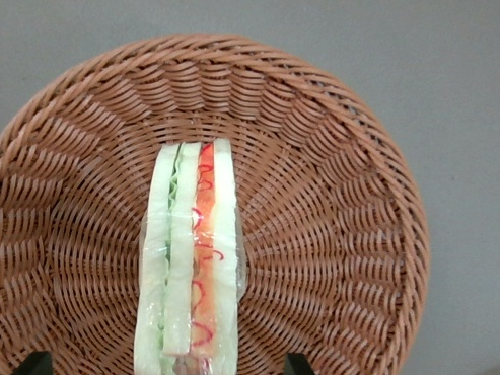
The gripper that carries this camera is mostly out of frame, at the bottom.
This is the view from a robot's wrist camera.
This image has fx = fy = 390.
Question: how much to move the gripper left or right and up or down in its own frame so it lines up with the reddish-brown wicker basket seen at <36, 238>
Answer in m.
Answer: 0.103 m left and 0.029 m up

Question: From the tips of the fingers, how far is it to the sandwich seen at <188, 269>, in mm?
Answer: 47 mm

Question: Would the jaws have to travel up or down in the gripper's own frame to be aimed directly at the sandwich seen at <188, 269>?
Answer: up

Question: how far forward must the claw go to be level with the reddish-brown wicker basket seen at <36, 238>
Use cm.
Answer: 12.0 cm

